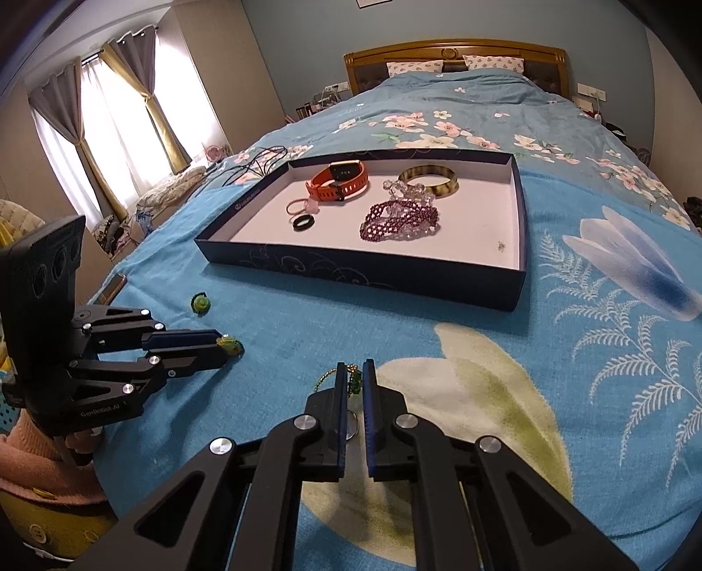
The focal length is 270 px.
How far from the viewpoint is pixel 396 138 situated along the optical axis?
507 mm

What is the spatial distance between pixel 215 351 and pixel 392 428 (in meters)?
0.13

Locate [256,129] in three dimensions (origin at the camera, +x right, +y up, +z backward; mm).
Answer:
(-965, 1750, -2171)

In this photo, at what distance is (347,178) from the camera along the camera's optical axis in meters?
0.30

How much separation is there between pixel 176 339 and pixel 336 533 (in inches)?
5.87

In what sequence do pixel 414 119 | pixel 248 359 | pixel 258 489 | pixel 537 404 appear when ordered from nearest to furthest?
pixel 258 489
pixel 537 404
pixel 248 359
pixel 414 119

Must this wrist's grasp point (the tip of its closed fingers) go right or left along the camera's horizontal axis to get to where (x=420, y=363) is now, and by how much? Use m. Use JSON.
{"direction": "right", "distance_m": 0.034}

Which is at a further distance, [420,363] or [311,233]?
[311,233]

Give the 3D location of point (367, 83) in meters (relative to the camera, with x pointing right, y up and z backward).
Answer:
(0.125, 1.842, -1.695)

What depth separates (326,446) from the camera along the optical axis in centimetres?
7.3

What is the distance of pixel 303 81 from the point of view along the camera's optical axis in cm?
197.2

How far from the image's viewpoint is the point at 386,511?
90 mm

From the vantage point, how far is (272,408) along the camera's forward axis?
13.9 cm

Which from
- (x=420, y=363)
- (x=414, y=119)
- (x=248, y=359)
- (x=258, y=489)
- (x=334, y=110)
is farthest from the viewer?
(x=334, y=110)

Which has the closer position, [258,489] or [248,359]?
[258,489]

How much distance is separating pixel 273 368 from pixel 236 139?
2685 millimetres

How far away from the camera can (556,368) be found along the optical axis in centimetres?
10.8

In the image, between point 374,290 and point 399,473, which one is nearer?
point 399,473

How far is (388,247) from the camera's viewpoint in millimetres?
201

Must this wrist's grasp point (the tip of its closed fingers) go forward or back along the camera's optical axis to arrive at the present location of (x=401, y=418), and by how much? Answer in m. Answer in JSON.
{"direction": "back", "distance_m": 0.049}

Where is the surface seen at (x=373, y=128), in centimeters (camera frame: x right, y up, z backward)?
(5.3, 44.3, -57.3)

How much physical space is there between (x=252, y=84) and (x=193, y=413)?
9.866ft

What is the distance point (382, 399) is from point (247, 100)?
9.631 feet

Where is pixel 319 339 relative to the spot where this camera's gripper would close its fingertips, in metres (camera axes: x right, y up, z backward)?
(-0.021, 0.015, -0.033)

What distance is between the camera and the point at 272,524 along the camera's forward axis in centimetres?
4.1

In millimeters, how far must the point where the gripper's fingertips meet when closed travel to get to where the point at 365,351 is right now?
23

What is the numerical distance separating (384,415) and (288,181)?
354 mm
